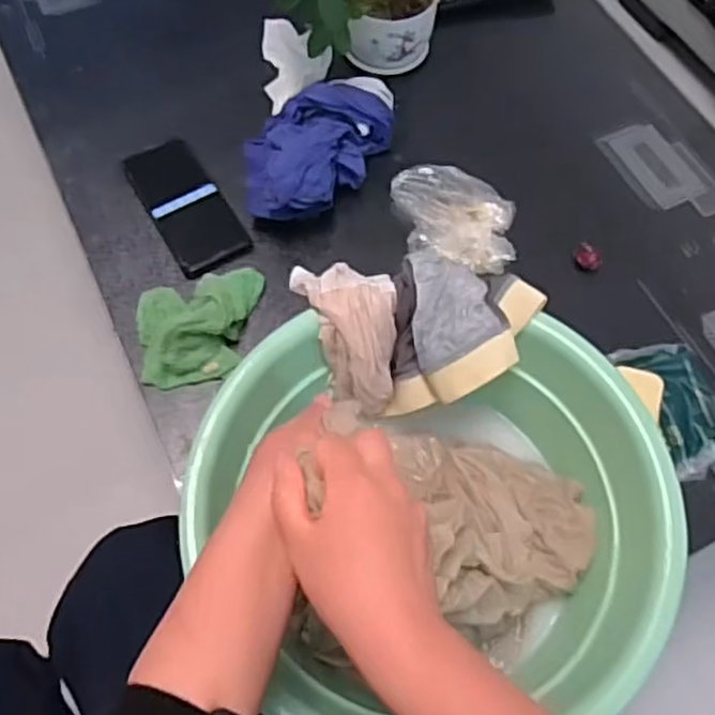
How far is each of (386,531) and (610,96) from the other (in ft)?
2.21

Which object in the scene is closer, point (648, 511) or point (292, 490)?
point (292, 490)

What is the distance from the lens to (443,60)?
0.88 metres

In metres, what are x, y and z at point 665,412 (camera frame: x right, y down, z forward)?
(0.282, 0.051, 0.681)

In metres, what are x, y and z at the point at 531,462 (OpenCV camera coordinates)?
(0.150, 0.091, 0.642)

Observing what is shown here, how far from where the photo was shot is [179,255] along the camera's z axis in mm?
755

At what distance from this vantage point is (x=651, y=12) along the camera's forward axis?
143.5 cm

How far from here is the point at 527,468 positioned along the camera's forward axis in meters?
0.63

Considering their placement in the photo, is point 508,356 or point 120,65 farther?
point 120,65

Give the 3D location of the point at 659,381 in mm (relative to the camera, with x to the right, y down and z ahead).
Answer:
(277, 22, 682)

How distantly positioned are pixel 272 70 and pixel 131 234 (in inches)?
10.48

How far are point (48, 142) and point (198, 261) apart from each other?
0.784 feet

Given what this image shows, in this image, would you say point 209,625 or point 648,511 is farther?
point 648,511

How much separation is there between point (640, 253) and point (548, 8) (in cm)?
35.0

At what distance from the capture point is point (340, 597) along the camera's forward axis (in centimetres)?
35.9

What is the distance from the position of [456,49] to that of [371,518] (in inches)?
27.07

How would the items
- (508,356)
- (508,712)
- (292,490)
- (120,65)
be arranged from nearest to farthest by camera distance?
(508,712) < (292,490) < (508,356) < (120,65)

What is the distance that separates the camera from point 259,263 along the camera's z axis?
75.7cm

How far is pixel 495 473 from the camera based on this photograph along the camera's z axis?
2.017 feet

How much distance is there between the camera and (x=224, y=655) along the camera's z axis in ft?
1.16

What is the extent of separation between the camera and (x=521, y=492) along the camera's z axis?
1.991 feet

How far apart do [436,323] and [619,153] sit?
1.302 feet

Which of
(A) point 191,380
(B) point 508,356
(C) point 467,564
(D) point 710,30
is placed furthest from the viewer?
(D) point 710,30
